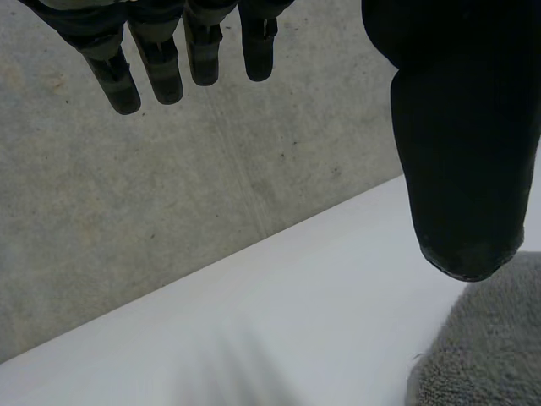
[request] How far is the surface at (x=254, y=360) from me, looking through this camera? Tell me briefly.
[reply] Seen from the camera, the surface at (x=254, y=360) lies at a depth of 39.2 centimeters.
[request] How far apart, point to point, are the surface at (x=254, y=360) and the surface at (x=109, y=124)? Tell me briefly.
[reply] The surface at (x=109, y=124) lies at a distance from the surface at (x=254, y=360) of about 46.8 centimeters.
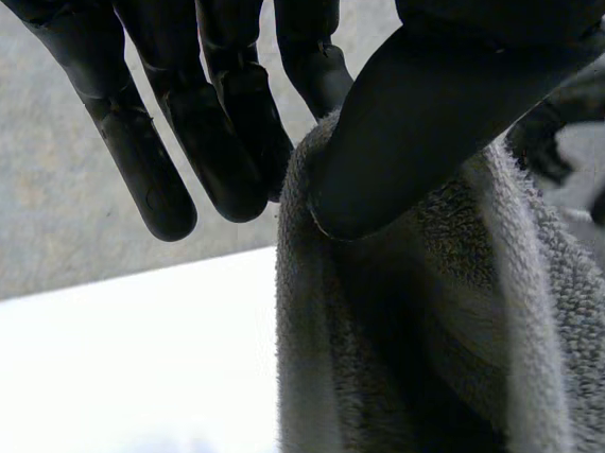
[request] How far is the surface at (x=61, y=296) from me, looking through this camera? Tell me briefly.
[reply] Seen from the camera, the surface at (x=61, y=296) lies at a depth of 59.6 centimeters.
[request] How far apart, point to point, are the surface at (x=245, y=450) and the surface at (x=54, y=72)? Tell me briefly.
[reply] The surface at (x=54, y=72) lies at a distance from the surface at (x=245, y=450) of about 54.8 centimeters.
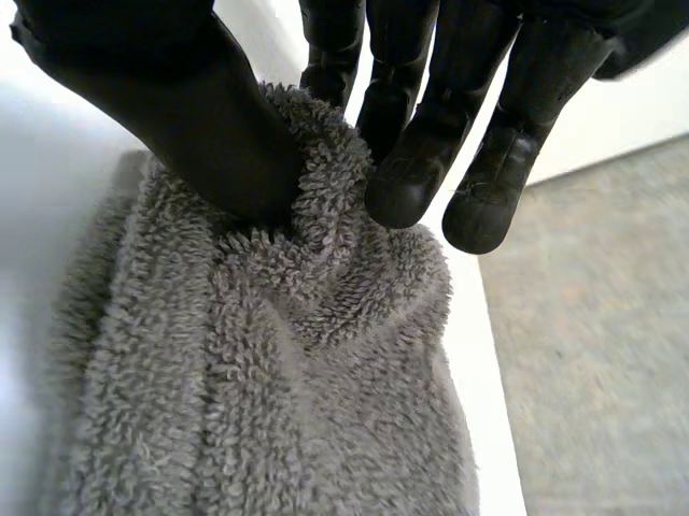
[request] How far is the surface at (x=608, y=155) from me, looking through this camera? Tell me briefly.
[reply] Seen from the camera, the surface at (x=608, y=155) lies at a depth of 80.7 centimeters.
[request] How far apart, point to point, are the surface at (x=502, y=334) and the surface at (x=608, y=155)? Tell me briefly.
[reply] The surface at (x=608, y=155) lies at a distance from the surface at (x=502, y=334) of about 40.7 centimeters.
